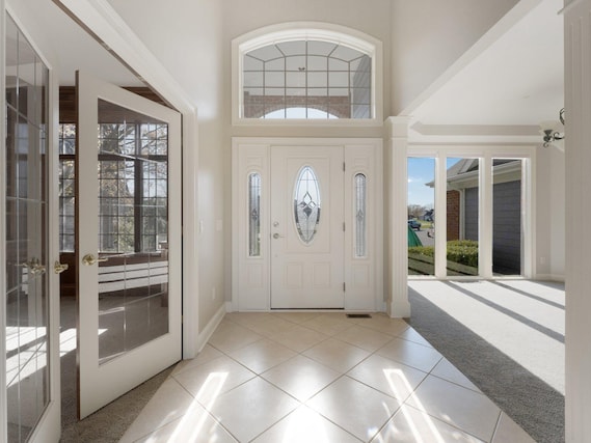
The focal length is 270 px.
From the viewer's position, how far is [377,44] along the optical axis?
11.1ft

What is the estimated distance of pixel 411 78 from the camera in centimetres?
281

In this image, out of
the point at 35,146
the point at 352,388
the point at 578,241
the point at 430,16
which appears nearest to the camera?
the point at 578,241

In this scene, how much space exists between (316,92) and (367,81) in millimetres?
686

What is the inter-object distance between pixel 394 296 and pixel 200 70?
10.5 ft

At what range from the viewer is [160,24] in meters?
1.78

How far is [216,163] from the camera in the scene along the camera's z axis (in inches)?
120

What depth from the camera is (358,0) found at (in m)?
3.41

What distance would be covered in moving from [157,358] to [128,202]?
1.20 m

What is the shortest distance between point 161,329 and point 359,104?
11.1 ft

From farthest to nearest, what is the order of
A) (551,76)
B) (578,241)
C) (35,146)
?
(551,76)
(35,146)
(578,241)

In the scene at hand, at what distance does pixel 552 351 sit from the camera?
7.87ft

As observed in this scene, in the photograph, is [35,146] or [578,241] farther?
[35,146]

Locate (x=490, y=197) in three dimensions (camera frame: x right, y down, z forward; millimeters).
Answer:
(3707, -453, 5047)

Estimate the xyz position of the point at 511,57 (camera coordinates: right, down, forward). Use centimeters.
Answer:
(226, -172, 278)

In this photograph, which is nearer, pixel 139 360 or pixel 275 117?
pixel 139 360

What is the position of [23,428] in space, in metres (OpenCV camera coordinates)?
(-1.22, 0.93, 1.21)

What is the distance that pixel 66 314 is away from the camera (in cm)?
323

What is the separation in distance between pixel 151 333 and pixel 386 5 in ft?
14.7

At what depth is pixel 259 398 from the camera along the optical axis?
1.78 metres

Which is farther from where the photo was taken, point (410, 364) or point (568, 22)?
point (410, 364)

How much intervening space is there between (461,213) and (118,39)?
19.2 feet

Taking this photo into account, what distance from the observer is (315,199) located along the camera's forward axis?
3442 mm
